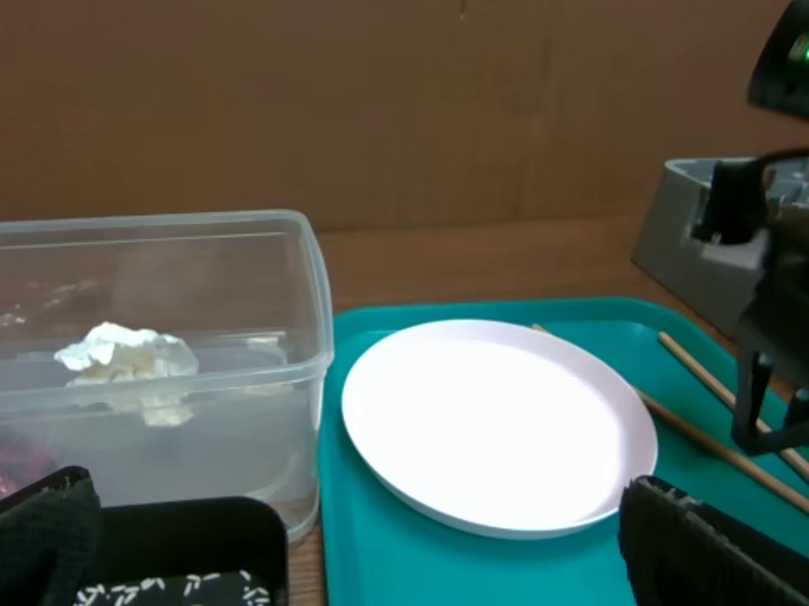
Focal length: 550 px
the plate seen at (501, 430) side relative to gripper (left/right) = right
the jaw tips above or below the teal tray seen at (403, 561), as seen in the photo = above
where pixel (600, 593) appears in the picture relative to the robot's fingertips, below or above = below
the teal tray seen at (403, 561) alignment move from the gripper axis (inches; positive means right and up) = [+0.8, -6.2]
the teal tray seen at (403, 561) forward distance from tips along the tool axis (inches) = 4.5
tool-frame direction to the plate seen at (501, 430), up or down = down
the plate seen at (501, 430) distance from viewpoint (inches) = 13.3
